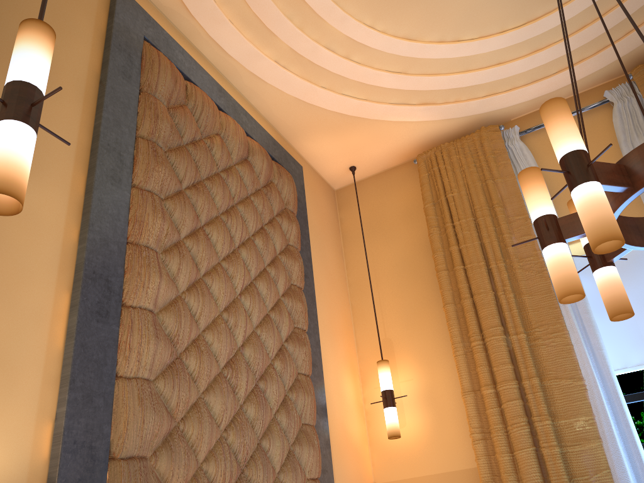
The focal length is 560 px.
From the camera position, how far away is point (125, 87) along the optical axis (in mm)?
2694

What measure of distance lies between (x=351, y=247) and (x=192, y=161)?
2089mm

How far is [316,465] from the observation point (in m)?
3.08

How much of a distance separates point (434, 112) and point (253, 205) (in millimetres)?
1753

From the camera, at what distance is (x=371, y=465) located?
3.94 m

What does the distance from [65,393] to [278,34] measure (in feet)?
8.32

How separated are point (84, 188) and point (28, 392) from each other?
879mm

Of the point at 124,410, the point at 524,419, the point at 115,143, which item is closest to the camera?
the point at 124,410

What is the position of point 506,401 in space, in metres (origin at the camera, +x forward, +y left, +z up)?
(3.45, -1.14, -0.92)

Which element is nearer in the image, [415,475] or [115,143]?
[115,143]

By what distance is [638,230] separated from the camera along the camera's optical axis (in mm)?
2073

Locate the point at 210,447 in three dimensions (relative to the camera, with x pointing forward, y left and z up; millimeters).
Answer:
(2389, 476, -832)

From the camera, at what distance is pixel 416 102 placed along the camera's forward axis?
4194 millimetres

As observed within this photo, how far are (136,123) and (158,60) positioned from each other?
0.49m

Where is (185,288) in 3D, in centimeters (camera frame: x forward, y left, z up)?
(259, 63, -16)

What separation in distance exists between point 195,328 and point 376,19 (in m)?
2.26

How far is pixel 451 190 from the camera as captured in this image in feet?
14.0

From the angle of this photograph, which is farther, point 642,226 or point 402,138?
point 402,138

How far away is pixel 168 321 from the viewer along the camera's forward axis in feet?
7.86

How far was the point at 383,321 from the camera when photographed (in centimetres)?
433

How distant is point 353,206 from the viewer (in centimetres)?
491

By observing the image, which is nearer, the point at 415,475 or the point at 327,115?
the point at 415,475

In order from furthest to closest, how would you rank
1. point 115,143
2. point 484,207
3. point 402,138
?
point 402,138
point 484,207
point 115,143
